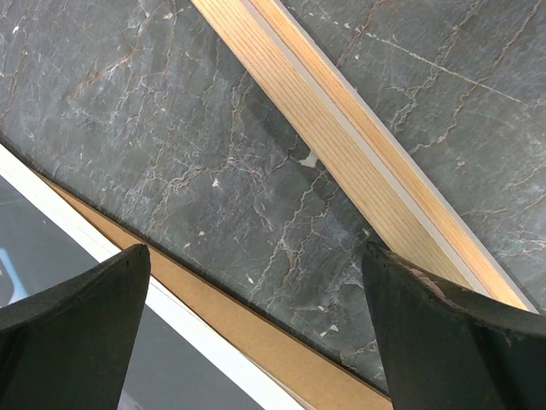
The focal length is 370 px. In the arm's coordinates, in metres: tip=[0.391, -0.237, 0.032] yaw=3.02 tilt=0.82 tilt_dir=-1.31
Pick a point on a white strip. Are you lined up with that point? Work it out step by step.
White strip: pixel (236, 366)
Going straight down, the gripper lands at: (270, 242)
Offset right in the image ≈ -0.017 m
Offset up in the image ≈ -0.064 m
Image right, in the arm's axes = (cos(yaw), sin(yaw)) = (cos(3.02), sin(3.02)) = (-0.993, 0.121)
Image up, in the arm's axes = (-sin(yaw), cos(yaw)) = (-0.121, -0.993)
Move = offset right × image right + offset up × image up = -0.017 × (-0.993, 0.121) + (-0.064) × (-0.121, -0.993) = (0.025, 0.061) m
Target = tip + move = (0.391, -0.237) + (0.025, 0.061) = (0.416, -0.176) m
Length of the move = √(0.025² + 0.061²) = 0.066 m
Lined up (within 0.02 m)? 0.066 ≥ 0.02, so no
